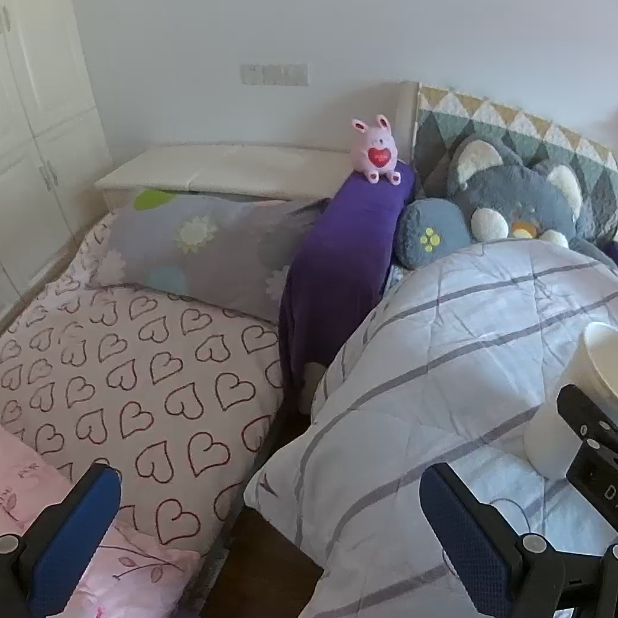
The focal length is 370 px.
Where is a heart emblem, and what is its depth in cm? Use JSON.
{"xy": [204, 454], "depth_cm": 68.2}
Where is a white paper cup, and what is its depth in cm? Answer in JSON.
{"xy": [549, 443], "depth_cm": 17.5}
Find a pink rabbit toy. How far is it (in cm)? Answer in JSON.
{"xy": [375, 150], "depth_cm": 70.9}
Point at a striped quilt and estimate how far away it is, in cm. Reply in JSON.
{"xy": [447, 371], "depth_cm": 24.4}
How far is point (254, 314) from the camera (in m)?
0.889
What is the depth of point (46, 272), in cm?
146.7
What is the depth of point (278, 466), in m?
0.318
